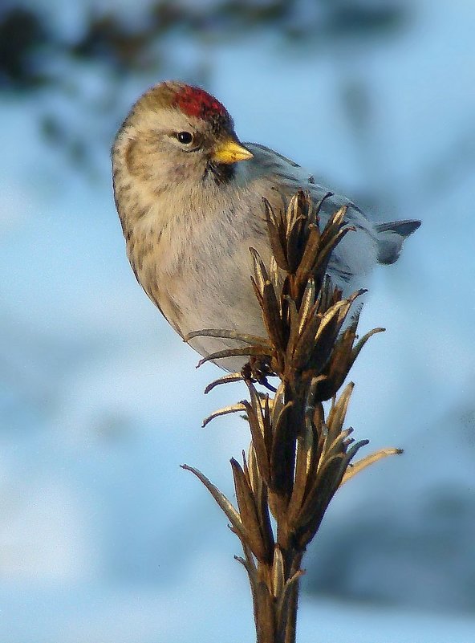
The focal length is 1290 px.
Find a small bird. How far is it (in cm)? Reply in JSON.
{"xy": [216, 213], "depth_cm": 37.4}
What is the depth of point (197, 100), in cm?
38.1
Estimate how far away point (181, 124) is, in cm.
39.0
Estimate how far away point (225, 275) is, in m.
0.367
